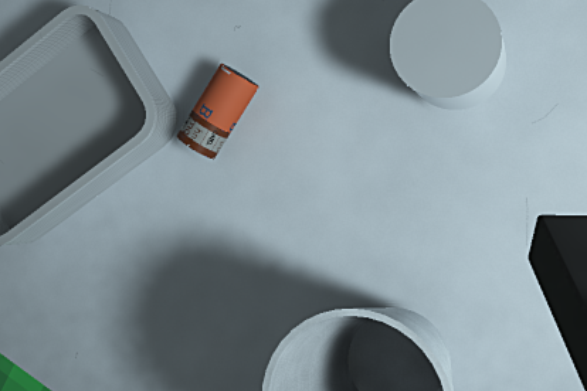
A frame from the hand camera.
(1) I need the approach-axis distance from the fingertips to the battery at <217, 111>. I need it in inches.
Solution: around 12.1 in
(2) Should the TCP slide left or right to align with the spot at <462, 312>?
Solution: right
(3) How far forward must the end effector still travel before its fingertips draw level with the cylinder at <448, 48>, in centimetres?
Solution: around 26.3 cm
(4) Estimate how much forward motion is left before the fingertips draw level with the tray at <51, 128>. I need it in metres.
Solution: around 0.353 m
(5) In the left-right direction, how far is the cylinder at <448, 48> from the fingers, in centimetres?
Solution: right: 9.6 cm
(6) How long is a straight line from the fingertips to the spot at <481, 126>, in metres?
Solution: around 0.343 m
